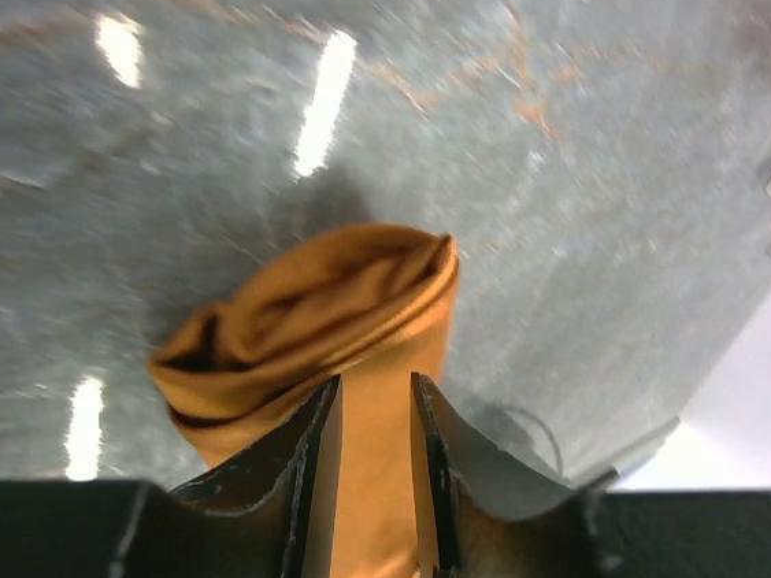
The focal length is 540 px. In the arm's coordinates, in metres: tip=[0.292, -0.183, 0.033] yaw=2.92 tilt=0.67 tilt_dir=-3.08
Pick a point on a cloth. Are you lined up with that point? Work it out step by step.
Cloth: at (352, 304)
Spot straight below the gripper: (359, 373)
Gap right in the picture ≈ 0.001 m
Gap up in the picture ≈ 0.022 m
Picture right, in the arm's axes = (cos(yaw), sin(yaw)) = (cos(2.92), sin(2.92)) = (-0.976, 0.220)
Picture up, in the arm's axes = (-sin(yaw), cos(yaw)) = (-0.220, -0.976)
Move = gap right × picture right + gap up × picture up = 0.001 × (-0.976, 0.220) + 0.022 × (-0.220, -0.976) = (-0.006, -0.021) m
New position = tip + move = (0.292, -0.183) + (-0.006, -0.021) = (0.286, -0.204) m
Distance to move = √((-0.006)² + (-0.021)²) = 0.022 m
Lined up (within 0.02 m)? 0.022 ≥ 0.02, so no
